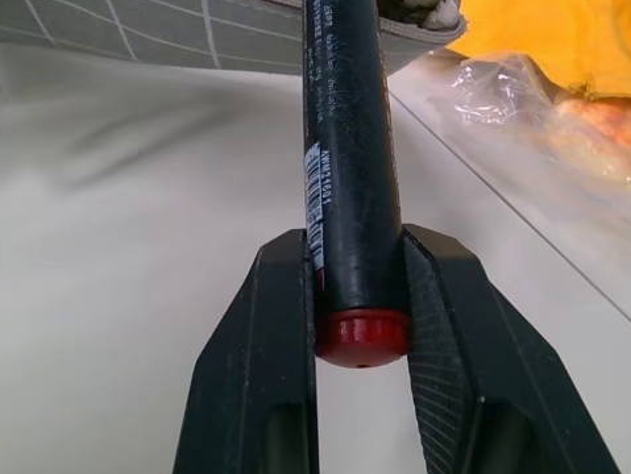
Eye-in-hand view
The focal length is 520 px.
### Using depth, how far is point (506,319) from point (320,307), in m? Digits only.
0.030

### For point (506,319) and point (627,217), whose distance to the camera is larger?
point (627,217)

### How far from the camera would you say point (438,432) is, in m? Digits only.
0.071

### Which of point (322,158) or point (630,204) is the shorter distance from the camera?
point (322,158)

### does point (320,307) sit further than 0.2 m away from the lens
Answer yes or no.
No.

